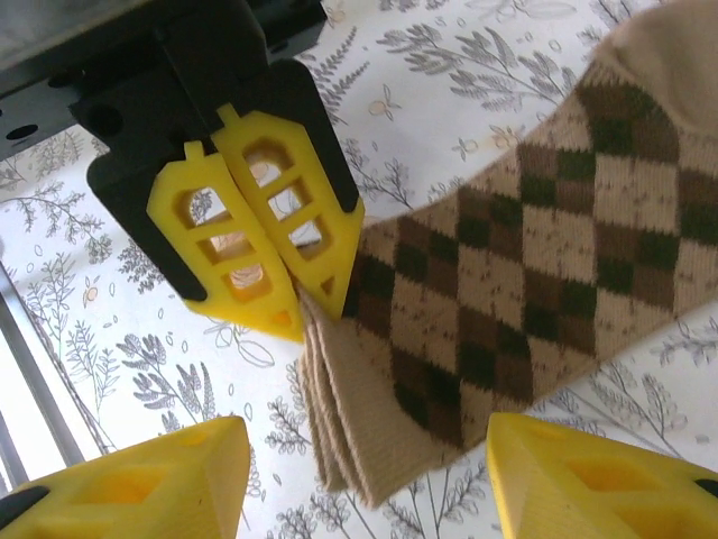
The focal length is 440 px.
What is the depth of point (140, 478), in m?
0.072
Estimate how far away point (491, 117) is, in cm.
18.6
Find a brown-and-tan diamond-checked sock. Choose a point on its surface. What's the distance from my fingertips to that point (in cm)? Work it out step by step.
Where the fingertips would meet: at (367, 436), depth ≈ 9.3 cm
Brown-and-tan diamond-checked sock: at (491, 294), depth ≈ 14.9 cm
Ahead = object depth - fingertip depth = 14.9 - 9.3 = 5.6 cm
Right of the fingertips ≈ 4.3 cm
Down from the fingertips ≈ -2.7 cm
Total distance = sqrt(ahead^2 + right^2 + down^2) = sqrt(5.6^2 + 4.3^2 + (-2.7)^2) = 7.6 cm
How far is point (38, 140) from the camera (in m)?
0.100
